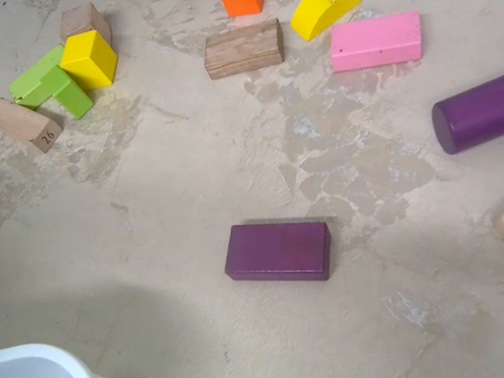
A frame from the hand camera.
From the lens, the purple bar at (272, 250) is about 239 millimeters away.
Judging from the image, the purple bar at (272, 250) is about 60 millimeters long.
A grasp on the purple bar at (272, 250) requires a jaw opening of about 31 millimeters.
